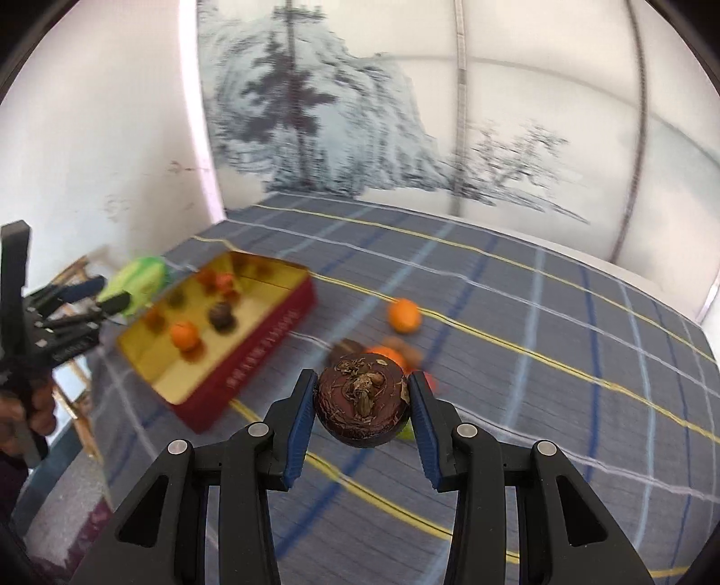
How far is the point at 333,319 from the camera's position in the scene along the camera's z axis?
34.2cm

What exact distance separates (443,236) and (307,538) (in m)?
0.525

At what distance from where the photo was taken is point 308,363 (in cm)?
28.7

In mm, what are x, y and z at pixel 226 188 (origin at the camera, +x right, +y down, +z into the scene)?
(-582, -502, 1024)

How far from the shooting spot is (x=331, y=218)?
0.620 meters

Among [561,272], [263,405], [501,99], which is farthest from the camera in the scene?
[501,99]

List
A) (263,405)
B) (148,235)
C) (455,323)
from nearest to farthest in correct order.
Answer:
(263,405)
(455,323)
(148,235)

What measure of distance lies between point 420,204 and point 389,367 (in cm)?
74.4

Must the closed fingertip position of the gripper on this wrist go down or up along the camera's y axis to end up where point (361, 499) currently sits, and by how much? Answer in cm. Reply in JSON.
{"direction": "down", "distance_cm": 11.5}

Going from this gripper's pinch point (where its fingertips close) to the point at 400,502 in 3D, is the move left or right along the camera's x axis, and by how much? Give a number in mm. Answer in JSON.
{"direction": "right", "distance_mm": 30}

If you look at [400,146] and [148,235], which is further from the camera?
[148,235]

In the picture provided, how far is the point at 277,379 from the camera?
0.891 ft

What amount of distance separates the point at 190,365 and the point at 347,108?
76.2cm

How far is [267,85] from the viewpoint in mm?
668

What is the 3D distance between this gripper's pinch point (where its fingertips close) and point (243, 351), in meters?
0.169

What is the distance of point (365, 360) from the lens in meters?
0.115

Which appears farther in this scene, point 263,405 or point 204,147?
point 204,147

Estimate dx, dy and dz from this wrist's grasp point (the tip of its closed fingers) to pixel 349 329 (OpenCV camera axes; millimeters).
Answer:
(-14, -8, 197)

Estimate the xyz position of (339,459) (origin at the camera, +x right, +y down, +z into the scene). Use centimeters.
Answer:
(-1.7, 12.8, 20.3)

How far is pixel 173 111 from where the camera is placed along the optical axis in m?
0.743

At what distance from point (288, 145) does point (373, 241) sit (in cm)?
57.5

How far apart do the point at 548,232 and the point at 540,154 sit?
0.699 ft

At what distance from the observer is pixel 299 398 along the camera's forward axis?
95 millimetres

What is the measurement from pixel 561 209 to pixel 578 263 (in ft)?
0.682

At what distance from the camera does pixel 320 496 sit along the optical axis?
178 millimetres

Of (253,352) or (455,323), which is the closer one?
(253,352)

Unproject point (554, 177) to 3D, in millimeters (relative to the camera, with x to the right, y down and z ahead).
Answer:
(492, -323, 520)
